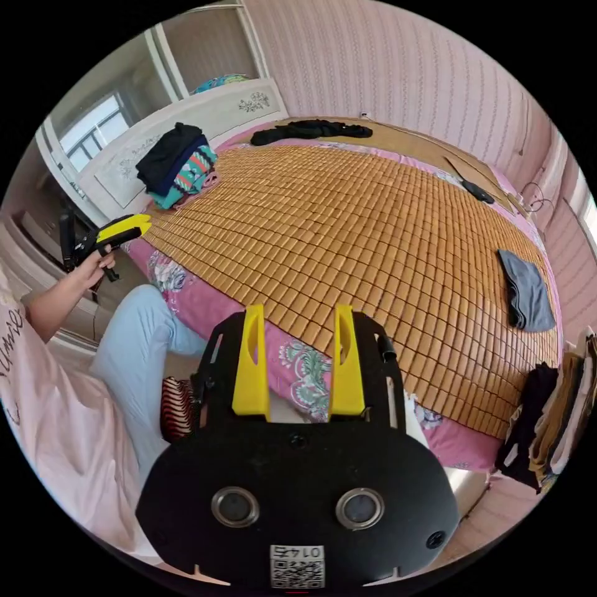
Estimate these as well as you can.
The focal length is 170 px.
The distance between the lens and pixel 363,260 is 30.7 centimetres.
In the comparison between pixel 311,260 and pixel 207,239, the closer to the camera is pixel 311,260.
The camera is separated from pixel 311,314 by 28.3 centimetres.
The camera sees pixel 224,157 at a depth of 73.4 centimetres.
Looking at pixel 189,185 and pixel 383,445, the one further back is pixel 189,185.
